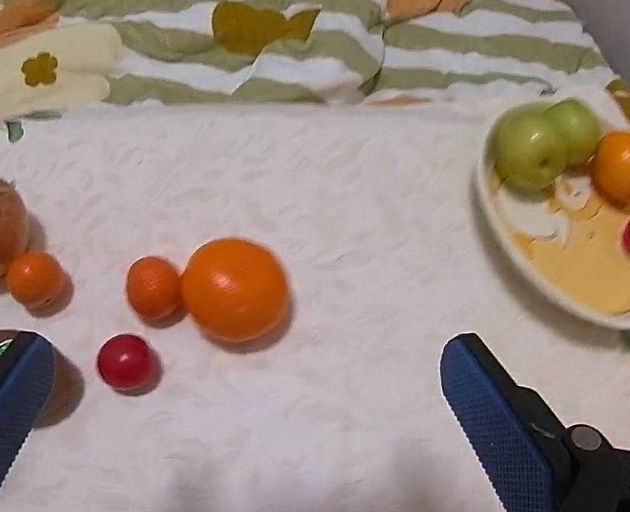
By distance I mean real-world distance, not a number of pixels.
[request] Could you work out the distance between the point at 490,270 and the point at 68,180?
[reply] approximately 0.308 metres
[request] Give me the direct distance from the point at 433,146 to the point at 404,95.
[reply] approximately 0.315 metres
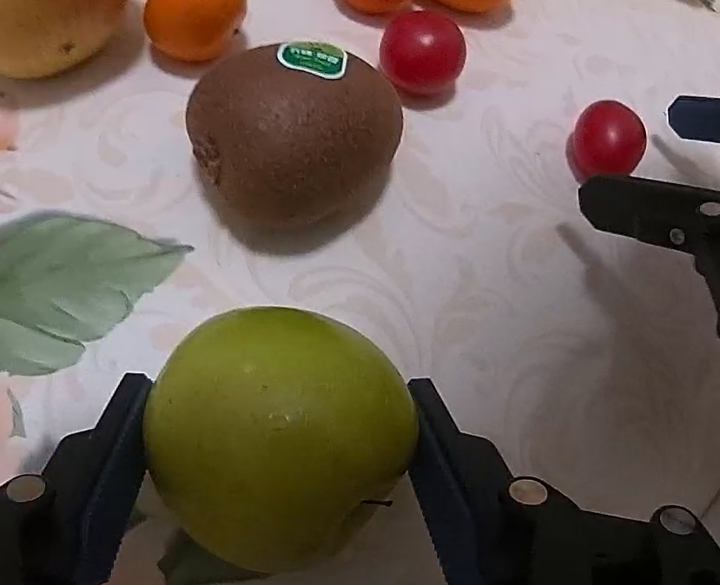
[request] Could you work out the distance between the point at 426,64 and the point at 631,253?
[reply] approximately 0.102 metres
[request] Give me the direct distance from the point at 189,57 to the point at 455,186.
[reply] approximately 0.099 metres
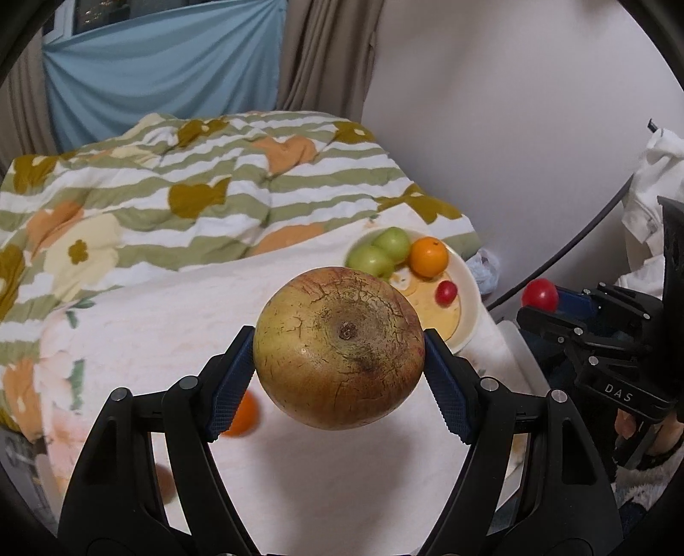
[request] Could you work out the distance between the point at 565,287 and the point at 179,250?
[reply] approximately 1.032 metres
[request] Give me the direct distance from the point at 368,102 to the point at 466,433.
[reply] approximately 1.413 metres
